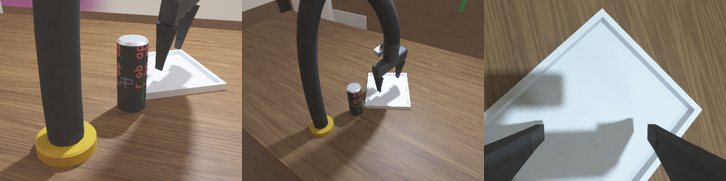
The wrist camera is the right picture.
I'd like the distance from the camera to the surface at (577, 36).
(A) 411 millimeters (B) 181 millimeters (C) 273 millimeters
B
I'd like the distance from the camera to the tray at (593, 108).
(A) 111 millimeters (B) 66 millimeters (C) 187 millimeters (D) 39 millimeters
C
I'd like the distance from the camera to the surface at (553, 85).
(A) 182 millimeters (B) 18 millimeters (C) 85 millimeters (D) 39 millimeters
A
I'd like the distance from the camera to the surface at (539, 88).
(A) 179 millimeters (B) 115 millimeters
A
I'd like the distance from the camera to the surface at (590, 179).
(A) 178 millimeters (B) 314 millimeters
A
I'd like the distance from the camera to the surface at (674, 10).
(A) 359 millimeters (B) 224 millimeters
B
